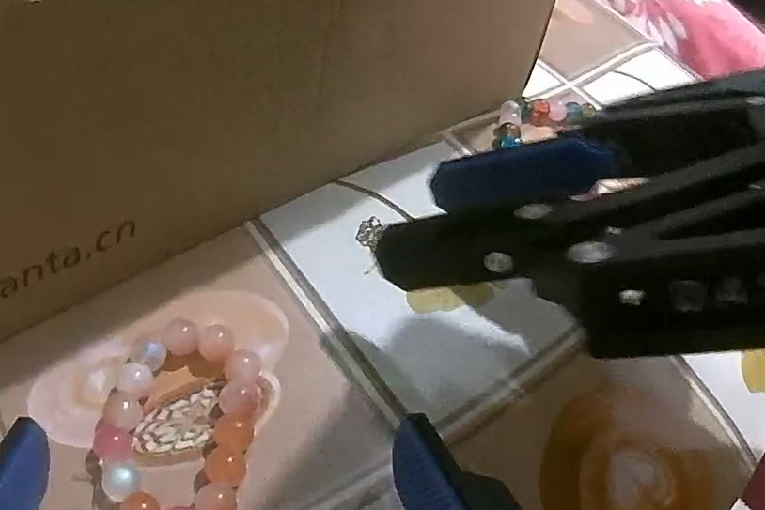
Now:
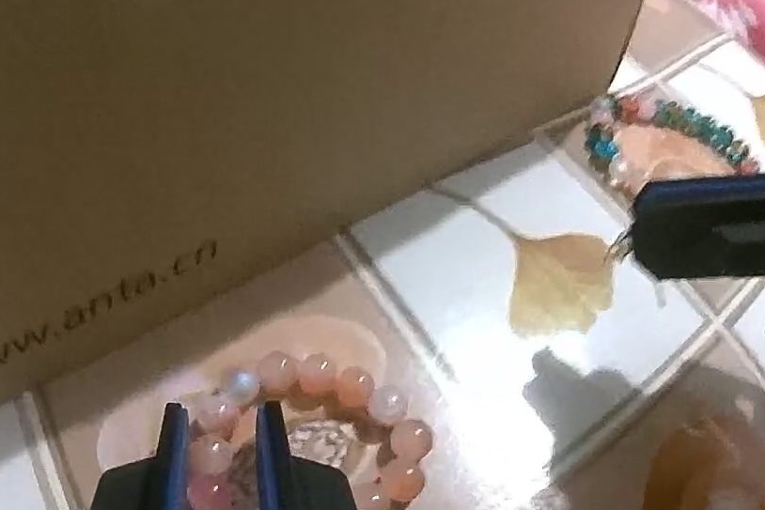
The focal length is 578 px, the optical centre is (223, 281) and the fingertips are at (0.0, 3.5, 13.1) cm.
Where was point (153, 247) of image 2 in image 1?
[77, 226]
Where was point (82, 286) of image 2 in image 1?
[14, 262]
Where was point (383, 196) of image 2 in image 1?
[295, 188]
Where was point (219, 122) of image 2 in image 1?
[134, 112]
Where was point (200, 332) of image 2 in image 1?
[122, 303]
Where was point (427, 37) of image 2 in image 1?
[324, 39]
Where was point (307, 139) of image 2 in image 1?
[216, 129]
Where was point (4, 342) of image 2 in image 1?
out of view
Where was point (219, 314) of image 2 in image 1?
[141, 287]
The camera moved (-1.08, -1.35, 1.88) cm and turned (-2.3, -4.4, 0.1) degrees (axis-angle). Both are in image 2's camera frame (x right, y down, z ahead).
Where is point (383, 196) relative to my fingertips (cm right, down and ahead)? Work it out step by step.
In image 1: (295, 188)
Lens distortion: too large to triangulate
Depth ≈ 17.0 cm
Right of the camera ≈ 4.9 cm
Down from the camera ≈ -2.6 cm
Offset = (right, down, depth) - fingertips = (4.9, -2.6, 17.0) - (0.0, 3.5, 13.1) = (4.9, -6.1, 3.9) cm
Would closing now pinch that exact spot? no
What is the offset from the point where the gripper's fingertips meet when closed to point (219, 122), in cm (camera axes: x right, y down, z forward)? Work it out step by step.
In image 1: (134, 112)
Lens distortion: too large to triangulate
Depth ≈ 11.2 cm
Right of the camera = (x - centre x) × depth / focal length = (219 - 223) × 11.2 / 578 = -0.1 cm
Down from the camera = (y - centre y) × depth / focal length = (122 - 281) × 11.2 / 578 = -3.1 cm
Offset = (right, down, depth) - fingertips = (-0.1, -3.1, 11.2) - (0.0, 3.5, 13.1) = (-0.1, -6.6, -1.9) cm
Would closing now pinch that exact spot? no
